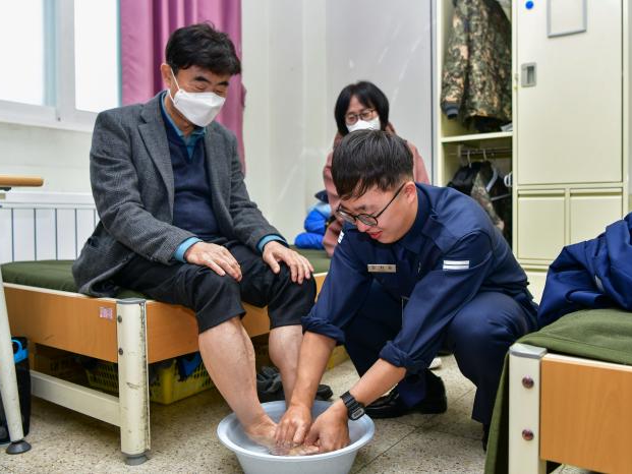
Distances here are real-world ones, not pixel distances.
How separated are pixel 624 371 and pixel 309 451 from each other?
56 cm

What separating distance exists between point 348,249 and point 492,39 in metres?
1.77

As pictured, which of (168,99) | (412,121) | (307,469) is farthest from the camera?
(412,121)

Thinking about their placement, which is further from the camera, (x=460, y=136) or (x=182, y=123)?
(x=460, y=136)

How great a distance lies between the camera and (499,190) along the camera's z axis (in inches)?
102

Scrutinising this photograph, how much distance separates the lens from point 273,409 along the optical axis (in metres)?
1.24

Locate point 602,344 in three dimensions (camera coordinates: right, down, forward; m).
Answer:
(0.40, 0.15, 0.77)

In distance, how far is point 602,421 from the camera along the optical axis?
28.0 inches

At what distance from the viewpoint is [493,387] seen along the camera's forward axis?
1.12 metres

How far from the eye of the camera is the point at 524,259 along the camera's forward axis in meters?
2.37

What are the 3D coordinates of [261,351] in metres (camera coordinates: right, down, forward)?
(-0.19, 0.40, 1.96)

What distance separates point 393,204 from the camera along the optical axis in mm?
1058

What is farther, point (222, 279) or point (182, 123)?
point (182, 123)

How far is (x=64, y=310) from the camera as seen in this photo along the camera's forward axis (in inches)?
54.4

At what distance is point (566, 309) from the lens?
1.06m

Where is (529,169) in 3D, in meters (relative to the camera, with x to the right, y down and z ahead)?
(0.89, -0.28, 2.32)

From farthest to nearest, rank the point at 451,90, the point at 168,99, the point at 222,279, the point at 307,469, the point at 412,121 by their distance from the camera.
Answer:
1. the point at 412,121
2. the point at 451,90
3. the point at 168,99
4. the point at 222,279
5. the point at 307,469

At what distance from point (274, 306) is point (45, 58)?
1650 mm

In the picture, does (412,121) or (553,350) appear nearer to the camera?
(553,350)

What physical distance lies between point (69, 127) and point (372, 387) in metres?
1.80

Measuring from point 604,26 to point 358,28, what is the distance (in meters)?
1.43

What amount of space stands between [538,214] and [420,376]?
119 cm

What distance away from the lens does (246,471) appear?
1.05 m
